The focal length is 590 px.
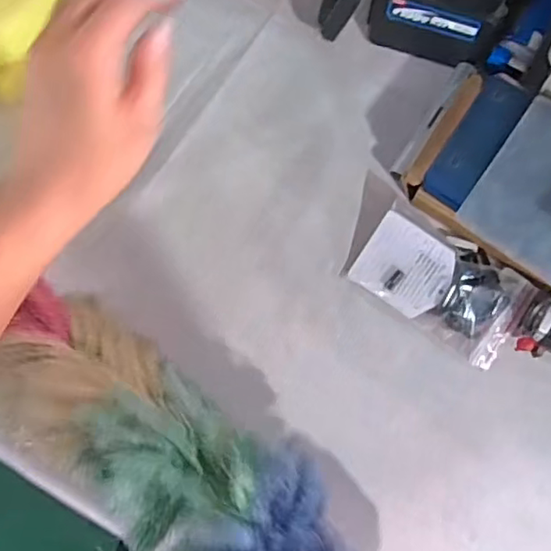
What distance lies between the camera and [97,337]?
0.48 metres

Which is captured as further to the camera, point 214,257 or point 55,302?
point 214,257

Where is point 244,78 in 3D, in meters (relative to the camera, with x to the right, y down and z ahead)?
(-0.025, -0.186, 0.584)

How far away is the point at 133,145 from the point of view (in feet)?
1.04

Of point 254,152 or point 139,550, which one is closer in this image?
point 139,550

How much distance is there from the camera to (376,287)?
531mm

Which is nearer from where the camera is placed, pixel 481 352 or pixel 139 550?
pixel 139 550

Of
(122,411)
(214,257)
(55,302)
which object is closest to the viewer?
(122,411)

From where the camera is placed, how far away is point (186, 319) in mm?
541

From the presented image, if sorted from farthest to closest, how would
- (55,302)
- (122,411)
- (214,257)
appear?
(214,257)
(55,302)
(122,411)

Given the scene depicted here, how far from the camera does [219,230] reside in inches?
22.00

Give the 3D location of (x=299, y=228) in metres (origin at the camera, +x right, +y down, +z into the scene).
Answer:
(0.026, -0.043, 0.561)

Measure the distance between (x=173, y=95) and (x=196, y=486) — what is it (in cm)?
35.1

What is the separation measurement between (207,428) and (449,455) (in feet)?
0.75

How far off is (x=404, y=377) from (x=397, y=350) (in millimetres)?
25

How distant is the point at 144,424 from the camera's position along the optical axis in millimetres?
426

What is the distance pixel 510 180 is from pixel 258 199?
22.8 cm

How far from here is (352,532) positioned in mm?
501

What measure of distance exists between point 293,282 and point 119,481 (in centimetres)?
21.9

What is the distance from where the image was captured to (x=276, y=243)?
55.8 centimetres

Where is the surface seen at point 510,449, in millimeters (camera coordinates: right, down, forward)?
(221, 163, 523)

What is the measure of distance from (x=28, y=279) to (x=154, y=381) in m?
0.18

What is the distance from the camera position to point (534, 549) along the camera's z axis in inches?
19.80
